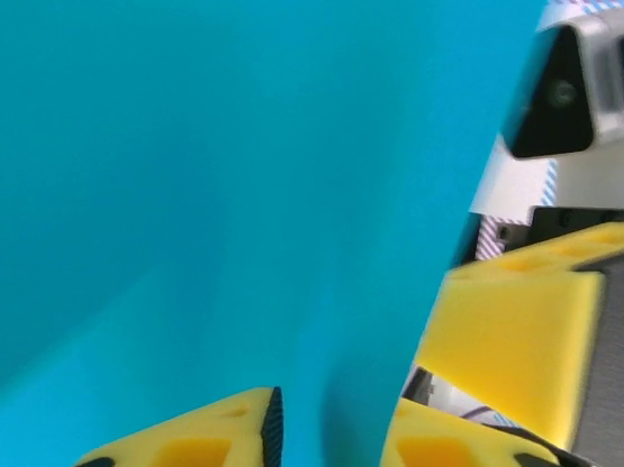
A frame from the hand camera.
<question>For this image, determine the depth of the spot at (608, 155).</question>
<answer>About 15.1 cm.</answer>
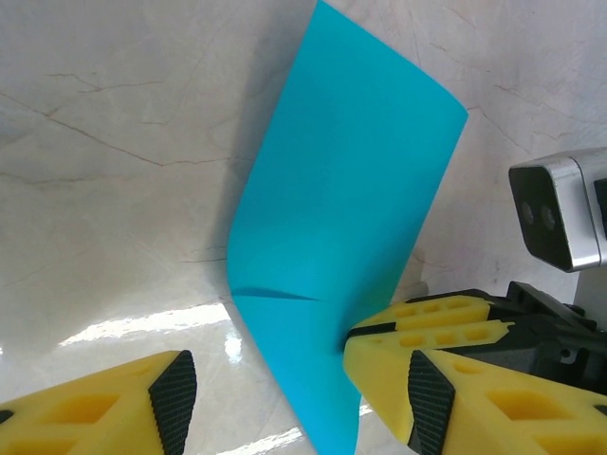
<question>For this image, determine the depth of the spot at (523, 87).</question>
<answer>About 20.5 cm.</answer>
